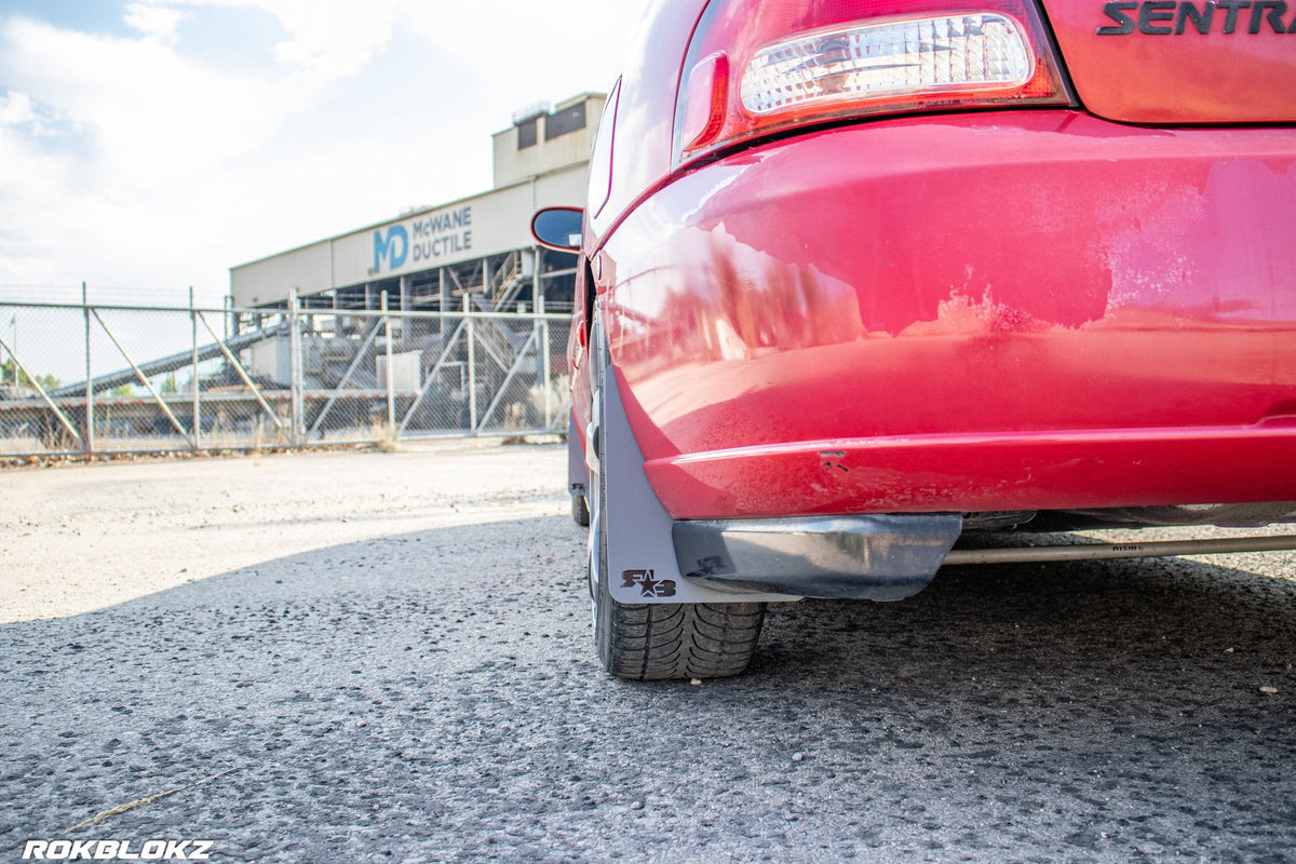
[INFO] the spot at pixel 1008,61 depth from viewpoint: 44.1 inches
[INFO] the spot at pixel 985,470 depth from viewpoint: 44.3 inches
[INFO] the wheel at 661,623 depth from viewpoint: 52.4 inches
